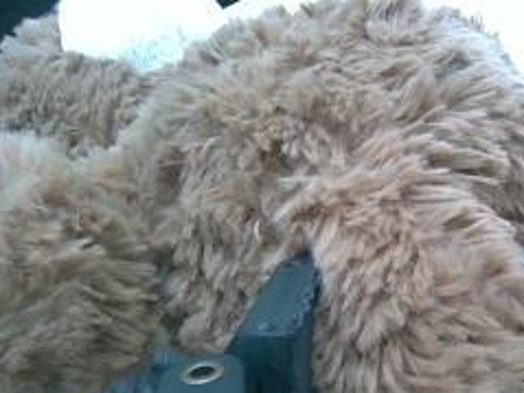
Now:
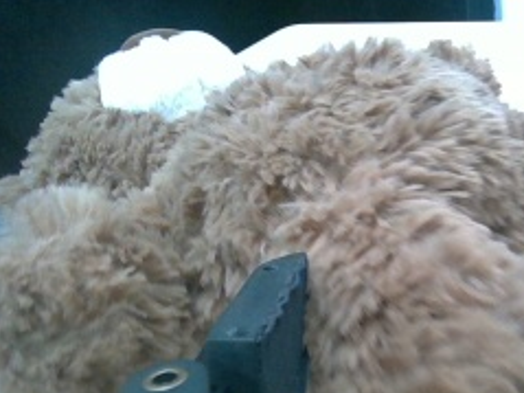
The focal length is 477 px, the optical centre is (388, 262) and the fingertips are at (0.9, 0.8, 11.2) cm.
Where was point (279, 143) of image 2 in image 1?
[277, 102]
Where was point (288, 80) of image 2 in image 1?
[287, 28]
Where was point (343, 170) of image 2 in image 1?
[354, 138]
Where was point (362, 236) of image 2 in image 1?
[384, 229]
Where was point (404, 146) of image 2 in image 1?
[425, 114]
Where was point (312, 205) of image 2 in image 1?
[319, 181]
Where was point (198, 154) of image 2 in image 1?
[177, 108]
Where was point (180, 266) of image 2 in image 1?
[149, 240]
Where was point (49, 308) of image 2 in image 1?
out of view
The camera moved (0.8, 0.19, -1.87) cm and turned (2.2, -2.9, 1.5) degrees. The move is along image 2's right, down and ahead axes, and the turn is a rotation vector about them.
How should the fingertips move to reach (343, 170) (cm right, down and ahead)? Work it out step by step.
Same point in image 1: (354, 138)
Lens distortion: small
Corrected for the turn = (354, 138) rotated by (-2.2, 2.9, -1.5) degrees = (375, 158)
Parallax in x = 375 - 343 = 32 px
Pixels from centre = 375 - 388 = -13 px
Depth = (focal length * move right - pixels from centre * move ahead) / parallax = (477 * 0.8 - (-13) * (-1.87)) / 32 = (381.6 - 24.31) / 32 = 357.29 / 32 = 11.2 cm
Right of the camera = (x - centre x) * depth / focal length = (343 - 388) * 11.2 / 477 = -1.1 cm
Down from the camera = (y - centre y) * depth / focal length = (170 - 262) * 11.2 / 477 = -2.2 cm
From the fingertips = (right, down, depth) - fingertips = (-1.1, -2.2, 11.2) - (0.9, 0.8, 11.2) = (-2.0, -3.0, 0.0) cm
Would closing now pinch that exact spot? no
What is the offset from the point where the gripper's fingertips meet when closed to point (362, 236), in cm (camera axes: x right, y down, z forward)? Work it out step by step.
Same point in image 1: (384, 229)
Lens distortion: small
Corrected for the turn = (384, 229) rotated by (-2.2, 2.9, -1.5) degrees = (408, 247)
Parallax in x = 408 - 362 = 46 px
Pixels from centre = 408 - 388 = 20 px
Depth = (focal length * move right - pixels from centre * move ahead) / parallax = (477 * 0.8 - 20 * (-1.87)) / 46 = (381.6 - (-37.4)) / 46 = 419 / 46 = 9.1 cm
Right of the camera = (x - centre x) * depth / focal length = (362 - 388) * 9.1 / 477 = -0.5 cm
Down from the camera = (y - centre y) * depth / focal length = (236 - 262) * 9.1 / 477 = -0.5 cm
From the fingertips = (right, down, depth) - fingertips = (-0.5, -0.5, 9.1) - (0.9, 0.8, 11.2) = (-1.4, -1.3, -2.1) cm
Would closing now pinch that exact spot? no
